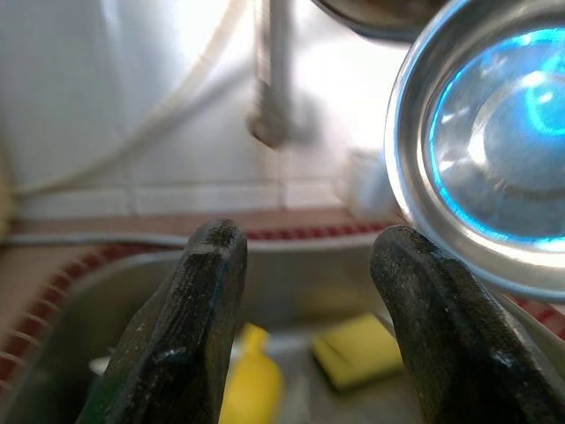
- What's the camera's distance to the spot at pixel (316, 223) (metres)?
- ~0.448 m
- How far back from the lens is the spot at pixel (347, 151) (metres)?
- ~0.474 m
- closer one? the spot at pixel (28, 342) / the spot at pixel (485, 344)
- the spot at pixel (485, 344)
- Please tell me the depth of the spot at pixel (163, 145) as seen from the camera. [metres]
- ~0.422 m
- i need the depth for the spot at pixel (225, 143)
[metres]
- ~0.437 m
